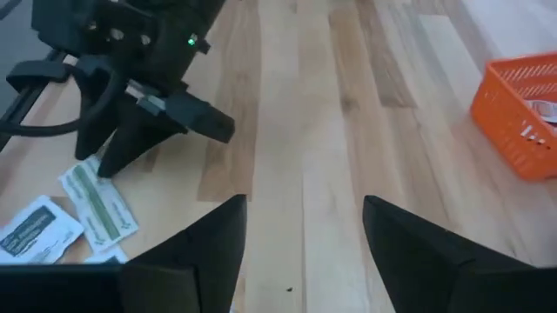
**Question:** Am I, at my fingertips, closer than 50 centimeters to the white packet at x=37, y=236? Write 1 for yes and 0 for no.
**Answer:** 1

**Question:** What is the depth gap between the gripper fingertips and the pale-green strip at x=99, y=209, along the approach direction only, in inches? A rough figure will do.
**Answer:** About 4 inches.

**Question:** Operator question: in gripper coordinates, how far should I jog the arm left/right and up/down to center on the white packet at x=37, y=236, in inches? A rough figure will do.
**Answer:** Left by 8 inches, then down by 3 inches.

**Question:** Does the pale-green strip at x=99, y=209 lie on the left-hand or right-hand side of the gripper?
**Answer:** Left.

